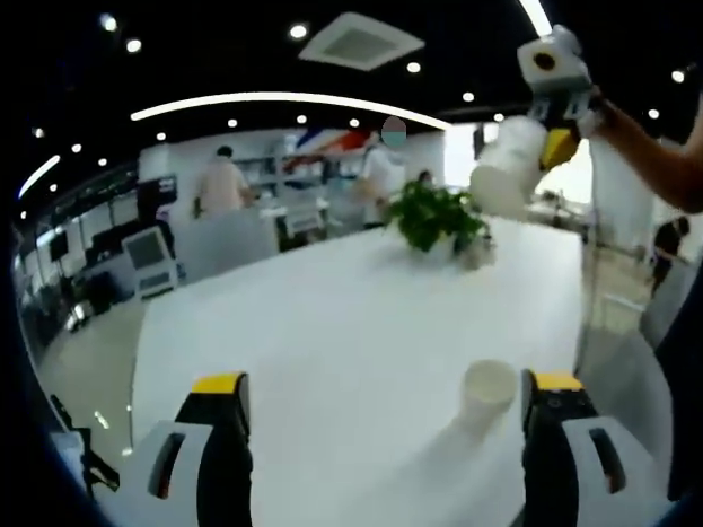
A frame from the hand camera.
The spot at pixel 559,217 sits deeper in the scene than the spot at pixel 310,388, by 5.9 ft.
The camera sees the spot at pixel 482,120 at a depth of 14.7 ft.
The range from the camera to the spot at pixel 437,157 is 19.4 ft.
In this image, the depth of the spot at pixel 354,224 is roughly 7.7 ft.
